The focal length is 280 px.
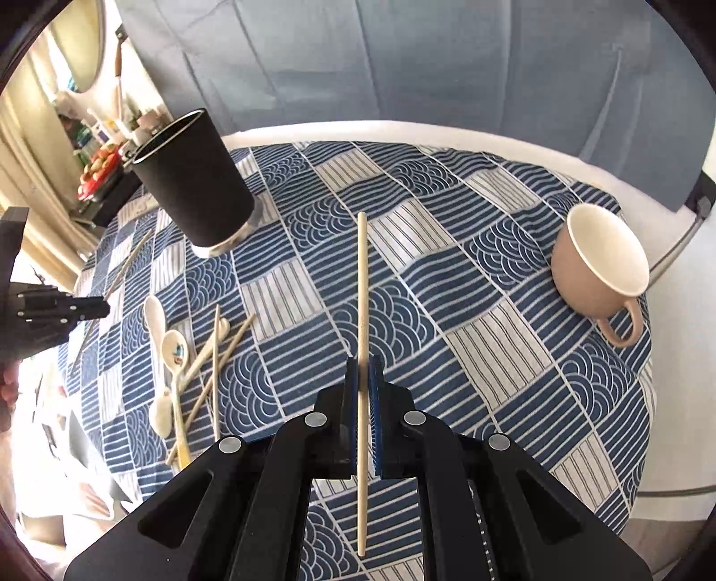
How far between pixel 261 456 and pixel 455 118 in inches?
18.25

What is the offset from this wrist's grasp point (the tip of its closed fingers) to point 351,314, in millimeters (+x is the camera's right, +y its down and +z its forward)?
(-6, -21, 113)

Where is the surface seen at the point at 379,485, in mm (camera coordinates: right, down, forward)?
(16, 139, 168)

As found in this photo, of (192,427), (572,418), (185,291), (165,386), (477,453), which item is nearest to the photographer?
(477,453)

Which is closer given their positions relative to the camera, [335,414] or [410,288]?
[335,414]

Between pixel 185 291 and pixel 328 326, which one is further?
pixel 185 291

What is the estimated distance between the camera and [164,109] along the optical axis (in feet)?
1.570

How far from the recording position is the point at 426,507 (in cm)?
4.8

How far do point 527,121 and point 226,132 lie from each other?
630 mm

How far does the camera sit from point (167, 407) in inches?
8.40

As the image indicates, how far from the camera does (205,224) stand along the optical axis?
281 millimetres

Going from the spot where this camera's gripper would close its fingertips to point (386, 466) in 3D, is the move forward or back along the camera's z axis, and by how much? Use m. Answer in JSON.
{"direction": "back", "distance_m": 0.064}

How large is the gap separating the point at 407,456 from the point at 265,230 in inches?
12.21

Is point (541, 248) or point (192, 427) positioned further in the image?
point (541, 248)

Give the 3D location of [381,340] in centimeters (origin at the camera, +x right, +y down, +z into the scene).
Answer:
(2.1, 3.6, 22.6)

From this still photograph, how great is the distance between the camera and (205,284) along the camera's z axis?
29.5 cm

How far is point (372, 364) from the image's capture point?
114 mm

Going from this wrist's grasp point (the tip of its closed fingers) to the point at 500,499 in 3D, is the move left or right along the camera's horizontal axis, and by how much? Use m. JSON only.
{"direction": "right", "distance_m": 0.034}

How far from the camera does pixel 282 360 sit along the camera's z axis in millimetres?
232

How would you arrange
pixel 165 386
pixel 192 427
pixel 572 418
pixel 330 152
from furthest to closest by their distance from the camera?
pixel 330 152
pixel 165 386
pixel 192 427
pixel 572 418

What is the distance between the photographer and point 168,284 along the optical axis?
1.021 feet

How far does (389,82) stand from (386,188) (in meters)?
0.196

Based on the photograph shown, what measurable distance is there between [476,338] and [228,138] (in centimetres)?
66.0

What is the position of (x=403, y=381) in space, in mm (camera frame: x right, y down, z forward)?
(37, 66, 206)

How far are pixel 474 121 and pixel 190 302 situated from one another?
0.474 m

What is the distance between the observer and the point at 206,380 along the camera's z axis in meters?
0.235

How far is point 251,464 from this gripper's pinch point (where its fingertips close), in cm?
7.3
